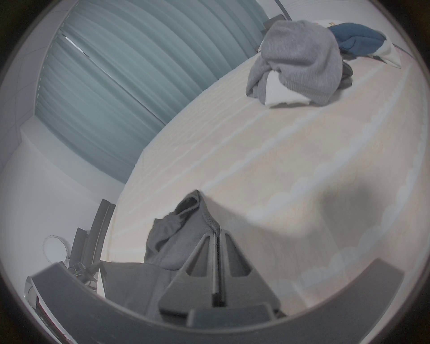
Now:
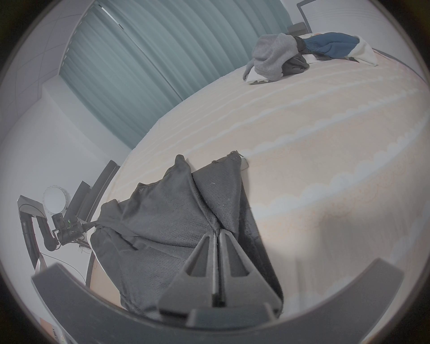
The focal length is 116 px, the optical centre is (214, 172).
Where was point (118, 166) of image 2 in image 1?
[112, 204]
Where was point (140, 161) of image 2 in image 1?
[129, 236]
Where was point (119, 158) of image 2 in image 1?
[113, 196]
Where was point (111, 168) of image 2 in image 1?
[105, 208]
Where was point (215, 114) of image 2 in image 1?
[231, 193]
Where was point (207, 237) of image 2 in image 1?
on the gripper
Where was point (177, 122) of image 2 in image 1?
[162, 174]
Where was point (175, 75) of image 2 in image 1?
[153, 98]
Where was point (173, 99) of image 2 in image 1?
[156, 126]
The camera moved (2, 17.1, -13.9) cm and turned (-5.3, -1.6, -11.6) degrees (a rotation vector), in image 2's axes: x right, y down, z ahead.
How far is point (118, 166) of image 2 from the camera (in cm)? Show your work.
Match in image 1: (112, 204)
Lens distortion: too large to triangulate
Depth by eye ≈ 186.5 cm
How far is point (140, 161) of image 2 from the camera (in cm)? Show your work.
Match in image 1: (129, 236)
Lens distortion: too large to triangulate
Depth by eye ≈ 46.5 cm
